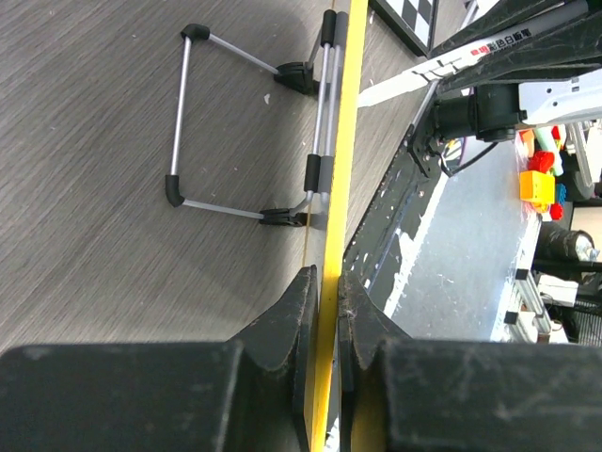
> Nearer to camera: the spot at pixel (x=444, y=172), or the spot at pixel (x=102, y=104)?
I'd say the spot at pixel (x=102, y=104).
> From this vantage point, how far off is the spot at pixel (x=578, y=59)?
I'd estimate 167 mm.
> How far away does the spot at pixel (x=247, y=166) sit from the point where this was shot?
Around 391 mm.
> Depth reading at the spot at pixel (x=59, y=327)?
285 mm from the camera.
> Along the viewing direction, how far away is the spot at pixel (x=94, y=297)?
Approximately 300 mm.
